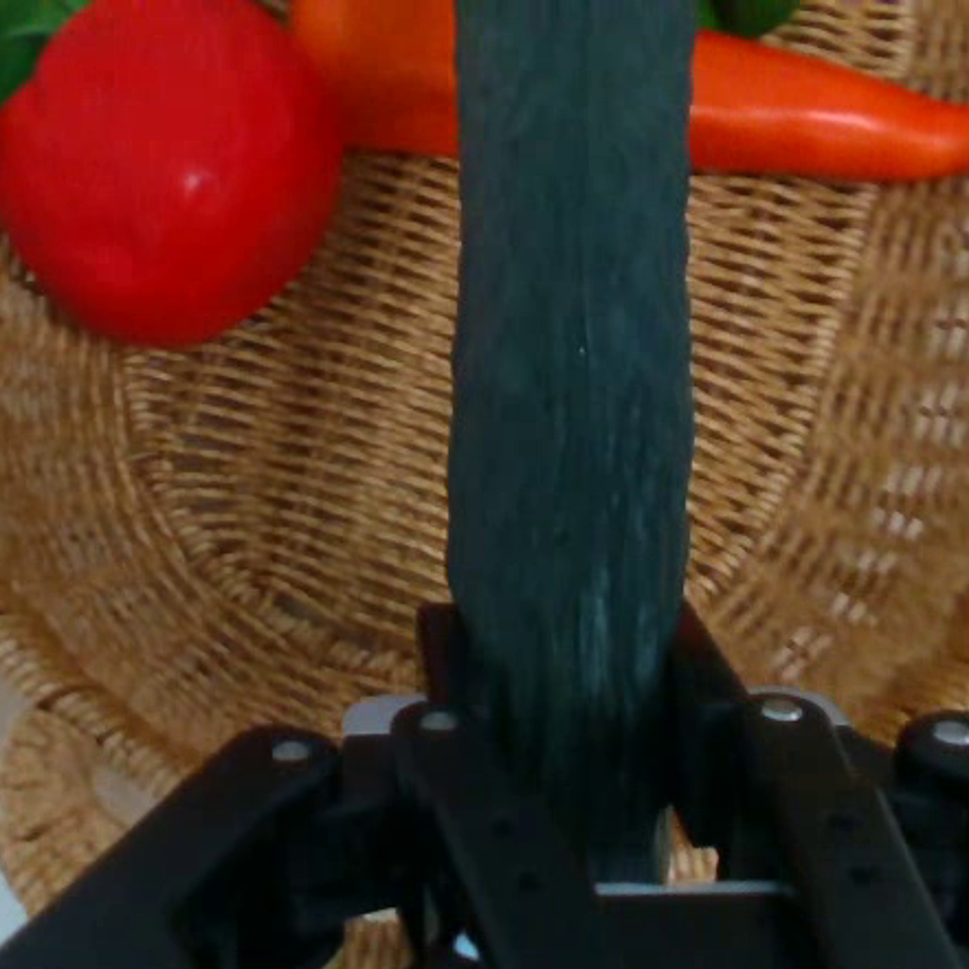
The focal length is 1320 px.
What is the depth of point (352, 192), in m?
0.34
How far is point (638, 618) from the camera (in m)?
0.17
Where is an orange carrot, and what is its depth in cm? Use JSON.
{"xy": [807, 110], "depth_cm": 32.1}
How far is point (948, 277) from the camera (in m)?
0.32
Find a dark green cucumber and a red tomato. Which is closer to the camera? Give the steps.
Dark green cucumber: pixel (574, 398), depth ≈ 16.4 cm
Red tomato: pixel (165, 161), depth ≈ 29.3 cm
Depths: 16.4 < 29.3
Closer: dark green cucumber
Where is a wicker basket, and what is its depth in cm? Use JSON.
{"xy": [187, 552], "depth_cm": 31.8}
